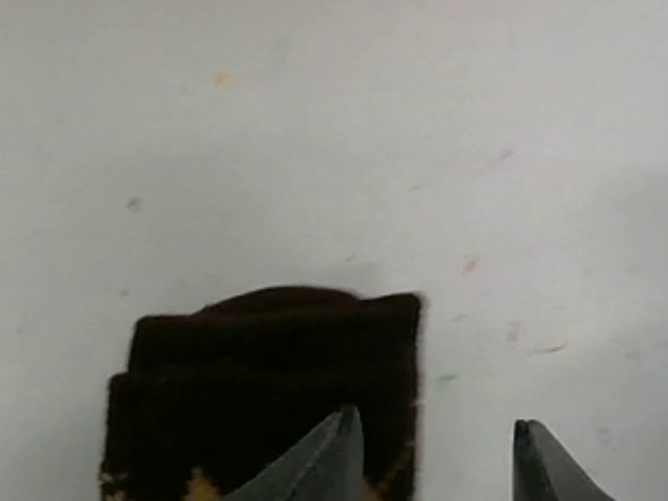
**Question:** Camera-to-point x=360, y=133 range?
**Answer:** ~25.2 centimetres.

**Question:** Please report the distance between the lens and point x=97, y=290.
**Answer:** ~21.4 centimetres.

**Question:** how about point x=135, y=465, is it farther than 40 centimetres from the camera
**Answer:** No.

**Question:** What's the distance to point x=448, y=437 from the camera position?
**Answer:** ~24.8 centimetres.

